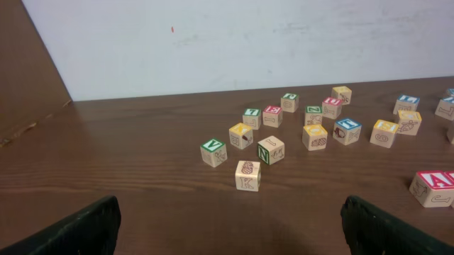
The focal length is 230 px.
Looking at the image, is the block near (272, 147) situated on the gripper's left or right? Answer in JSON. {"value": "right"}
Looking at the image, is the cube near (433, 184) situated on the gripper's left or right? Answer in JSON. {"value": "right"}
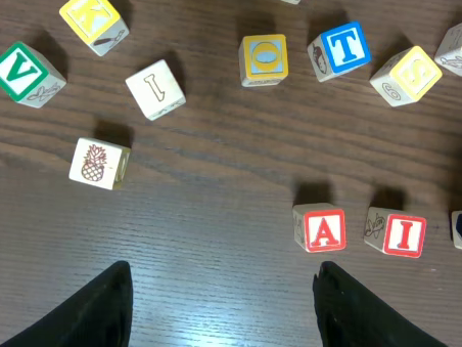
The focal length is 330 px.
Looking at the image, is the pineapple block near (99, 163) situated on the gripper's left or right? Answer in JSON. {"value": "left"}
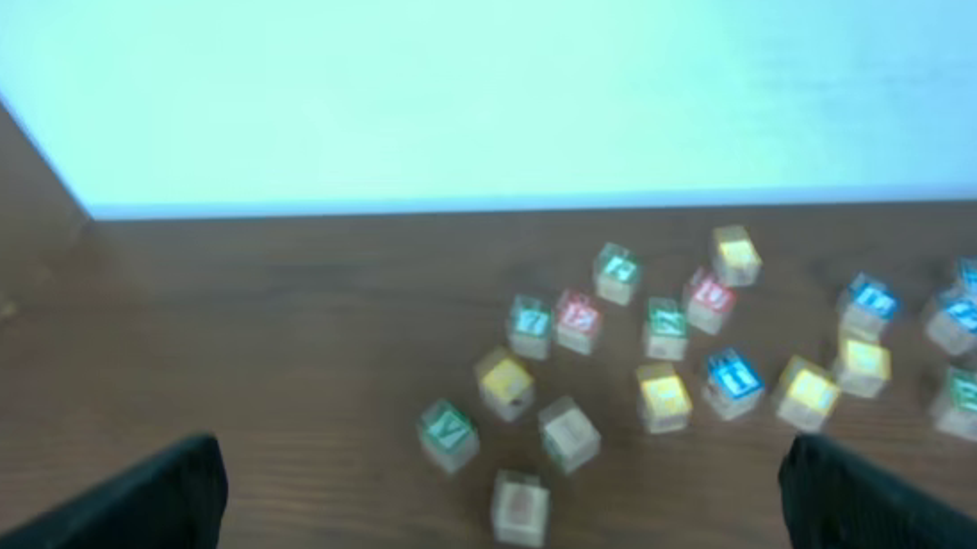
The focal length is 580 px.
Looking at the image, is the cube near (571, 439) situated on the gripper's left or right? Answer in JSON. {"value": "right"}
